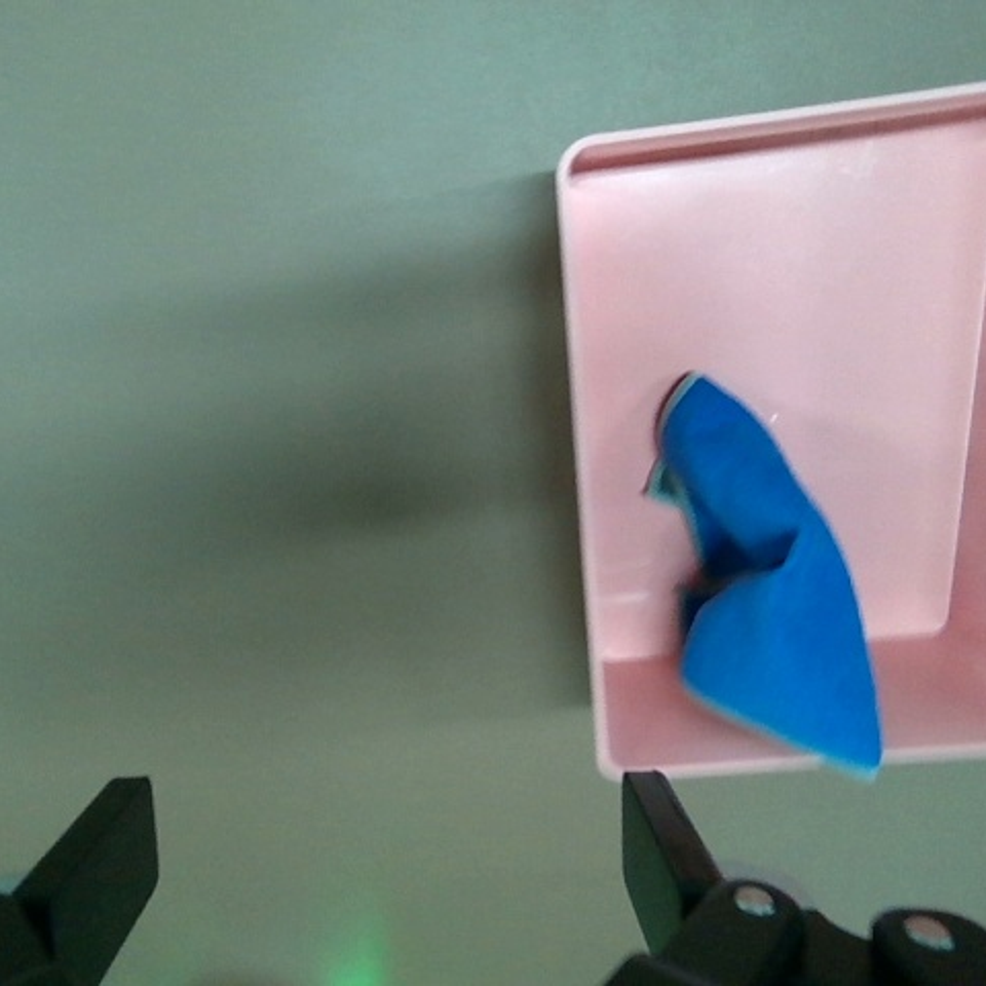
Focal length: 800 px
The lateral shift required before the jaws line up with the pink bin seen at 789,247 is 19.9 cm to the right.
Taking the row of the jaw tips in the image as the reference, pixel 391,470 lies above it.
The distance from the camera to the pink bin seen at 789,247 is 42.5 cm.
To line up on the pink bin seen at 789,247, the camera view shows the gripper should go up.
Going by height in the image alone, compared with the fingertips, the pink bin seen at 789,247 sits higher.
